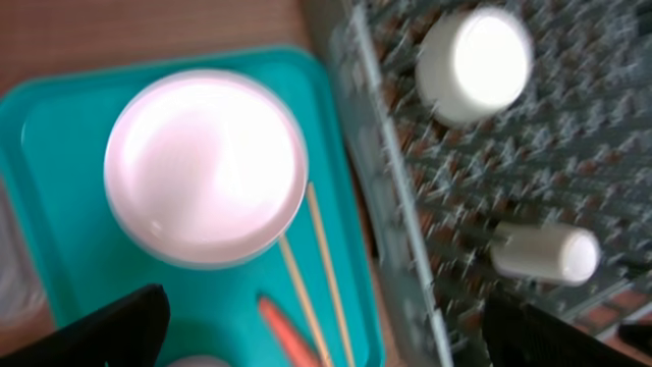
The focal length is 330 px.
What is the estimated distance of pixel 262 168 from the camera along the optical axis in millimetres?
350

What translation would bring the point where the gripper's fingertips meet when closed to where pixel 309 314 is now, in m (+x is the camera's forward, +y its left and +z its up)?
(0.276, 0.019, -0.113)

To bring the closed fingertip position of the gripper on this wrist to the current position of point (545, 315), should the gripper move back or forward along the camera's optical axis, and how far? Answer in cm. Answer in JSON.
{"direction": "back", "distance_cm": 2.0}

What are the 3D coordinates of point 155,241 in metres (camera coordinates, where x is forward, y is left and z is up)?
(0.314, 0.164, -0.054)

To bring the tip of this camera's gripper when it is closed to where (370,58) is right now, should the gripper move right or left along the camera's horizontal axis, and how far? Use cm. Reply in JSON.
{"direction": "right", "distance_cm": 3.7}

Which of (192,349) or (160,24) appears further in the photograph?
(192,349)

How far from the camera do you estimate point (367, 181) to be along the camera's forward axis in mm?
349

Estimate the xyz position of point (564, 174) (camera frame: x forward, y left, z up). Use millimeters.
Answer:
(459, -332, 13)

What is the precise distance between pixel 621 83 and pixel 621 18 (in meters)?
0.09

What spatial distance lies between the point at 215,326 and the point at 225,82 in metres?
0.25

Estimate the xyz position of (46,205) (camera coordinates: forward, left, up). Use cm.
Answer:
(29.7, 25.5, -1.9)

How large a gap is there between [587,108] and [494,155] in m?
0.17

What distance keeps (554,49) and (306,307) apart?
45.7 cm

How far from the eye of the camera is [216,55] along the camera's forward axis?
0.33 metres

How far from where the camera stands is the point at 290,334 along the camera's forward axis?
0.36 metres

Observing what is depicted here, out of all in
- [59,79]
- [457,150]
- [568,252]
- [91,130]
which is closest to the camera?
[59,79]

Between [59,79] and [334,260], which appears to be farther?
[334,260]

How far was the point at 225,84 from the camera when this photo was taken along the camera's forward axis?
322 millimetres

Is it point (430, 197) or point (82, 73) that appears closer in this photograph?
point (82, 73)

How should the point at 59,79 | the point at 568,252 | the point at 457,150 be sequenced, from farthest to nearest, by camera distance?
the point at 457,150 > the point at 568,252 > the point at 59,79

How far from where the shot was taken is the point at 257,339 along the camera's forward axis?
365 millimetres

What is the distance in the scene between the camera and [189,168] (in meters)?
0.33

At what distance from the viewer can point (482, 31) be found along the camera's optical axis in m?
0.31

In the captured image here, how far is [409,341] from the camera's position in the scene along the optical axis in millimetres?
383

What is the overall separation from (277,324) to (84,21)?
13.68 inches

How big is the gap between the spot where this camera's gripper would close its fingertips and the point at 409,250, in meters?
0.24

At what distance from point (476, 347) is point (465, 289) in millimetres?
71
